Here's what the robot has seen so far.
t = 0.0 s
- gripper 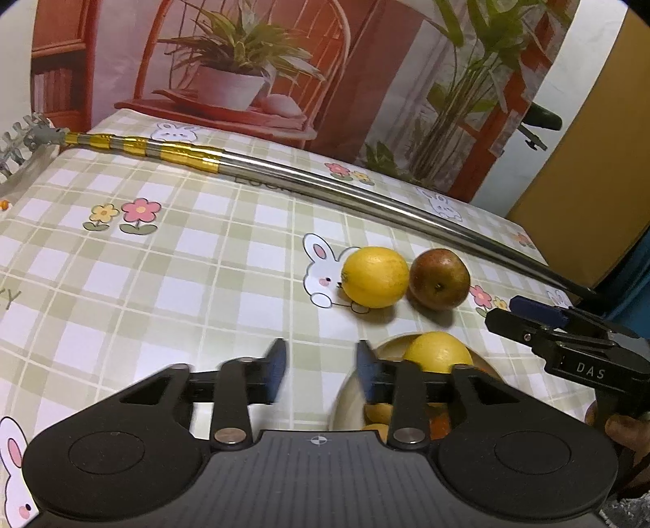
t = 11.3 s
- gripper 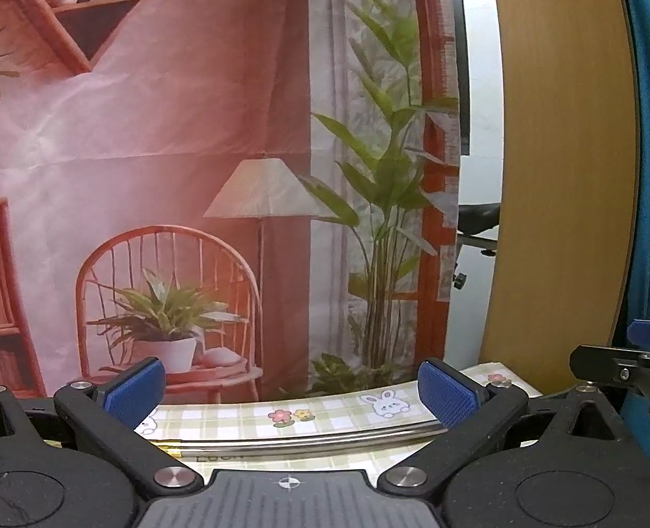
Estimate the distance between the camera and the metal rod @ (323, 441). It's about 57.3 cm away.
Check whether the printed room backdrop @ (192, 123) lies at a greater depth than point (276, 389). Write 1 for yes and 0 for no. 0
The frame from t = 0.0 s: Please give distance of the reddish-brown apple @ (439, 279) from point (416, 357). They're about 10.3 cm apart.
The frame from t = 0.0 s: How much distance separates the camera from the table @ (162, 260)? Roughly 23.6 cm.
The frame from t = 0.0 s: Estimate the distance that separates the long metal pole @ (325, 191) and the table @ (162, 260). 21.2 cm
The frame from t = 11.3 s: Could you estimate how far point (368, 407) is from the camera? The depth is 70.4 cm.
